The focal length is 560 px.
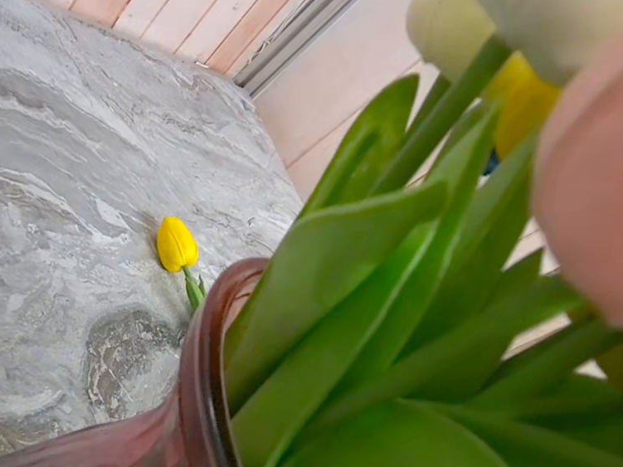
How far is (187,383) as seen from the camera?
0.362 feet

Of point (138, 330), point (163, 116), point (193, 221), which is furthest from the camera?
point (163, 116)

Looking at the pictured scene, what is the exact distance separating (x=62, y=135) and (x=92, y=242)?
0.098 metres

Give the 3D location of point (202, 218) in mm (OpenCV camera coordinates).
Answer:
(-114, -13, 573)

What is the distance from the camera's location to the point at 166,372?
40.8 centimetres

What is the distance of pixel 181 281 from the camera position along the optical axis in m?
0.486

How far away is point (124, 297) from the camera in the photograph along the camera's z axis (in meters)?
0.413

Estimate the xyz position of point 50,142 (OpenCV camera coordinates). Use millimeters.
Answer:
(-210, -69, 436)

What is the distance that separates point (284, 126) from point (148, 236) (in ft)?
1.397

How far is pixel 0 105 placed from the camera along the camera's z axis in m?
0.410

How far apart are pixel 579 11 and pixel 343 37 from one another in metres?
0.776

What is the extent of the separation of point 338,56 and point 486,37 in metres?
0.758

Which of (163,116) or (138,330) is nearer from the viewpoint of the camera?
(138,330)

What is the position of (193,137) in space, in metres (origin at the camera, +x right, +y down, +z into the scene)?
(-0.137, -0.099, 0.645)

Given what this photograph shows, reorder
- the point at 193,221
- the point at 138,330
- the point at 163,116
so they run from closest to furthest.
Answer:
the point at 138,330, the point at 193,221, the point at 163,116

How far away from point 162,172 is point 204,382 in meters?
0.470

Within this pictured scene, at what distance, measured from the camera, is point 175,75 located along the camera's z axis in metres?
0.680

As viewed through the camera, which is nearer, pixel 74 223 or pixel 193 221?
pixel 74 223

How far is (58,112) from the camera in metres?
0.464

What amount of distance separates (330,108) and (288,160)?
0.287 ft

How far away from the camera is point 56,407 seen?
31.1cm

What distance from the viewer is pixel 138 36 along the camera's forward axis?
2.230 ft
